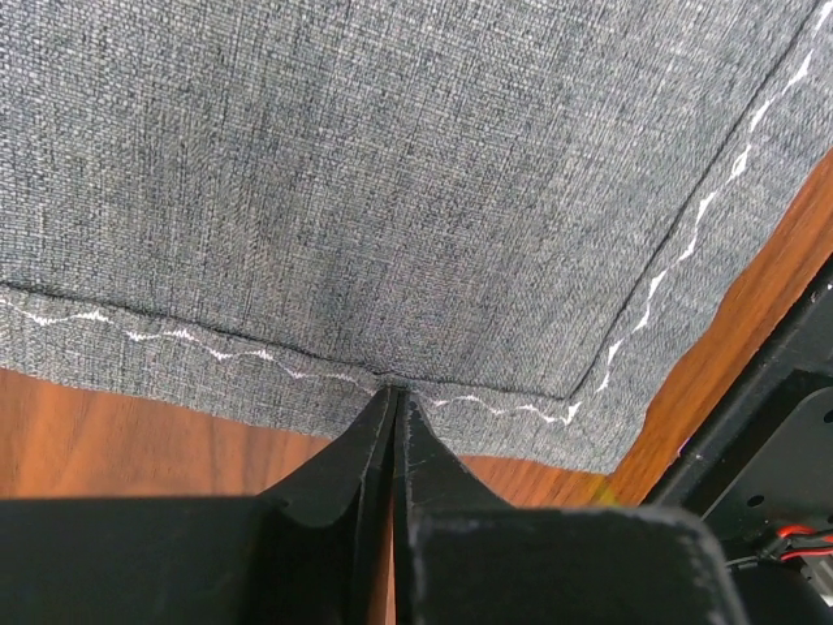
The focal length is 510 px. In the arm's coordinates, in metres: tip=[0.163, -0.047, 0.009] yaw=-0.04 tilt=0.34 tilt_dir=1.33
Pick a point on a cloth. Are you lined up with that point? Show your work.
Cloth: at (279, 208)
Spot straight below the gripper: (396, 395)
Error right in the picture ~ -0.026 m
Error up in the picture ~ 0.058 m
Picture right, in the arm's axes = (cos(yaw), sin(yaw)) = (cos(-0.04), sin(-0.04)) = (0.999, -0.040)
Picture up, in the arm's axes = (-sin(yaw), cos(yaw)) = (0.040, 0.999)
Move = error right * picture right + error up * picture up = -0.026 * (0.999, -0.040) + 0.058 * (0.040, 0.999) = (-0.024, 0.059) m
Goal = tip + move = (0.163, -0.047) + (-0.024, 0.059) = (0.139, 0.012) m
Distance to move = sqrt((-0.024)**2 + 0.059**2) = 0.064 m
Lined up (within 0.02 m)? 0.064 >= 0.02, so no
